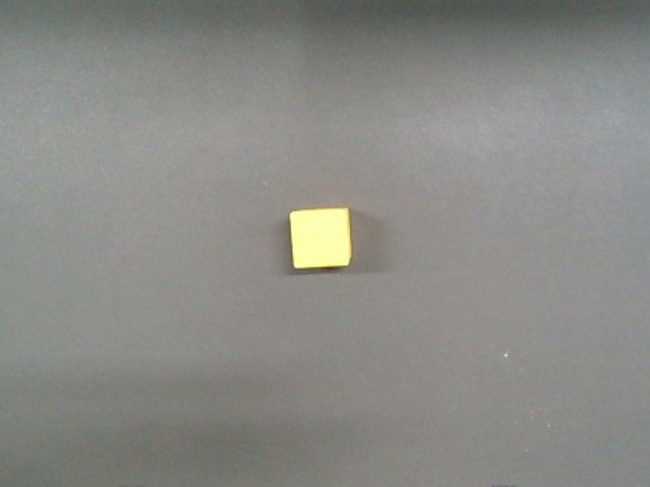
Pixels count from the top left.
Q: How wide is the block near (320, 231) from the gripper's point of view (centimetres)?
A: 5.1cm
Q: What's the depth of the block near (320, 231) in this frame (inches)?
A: 20.0in
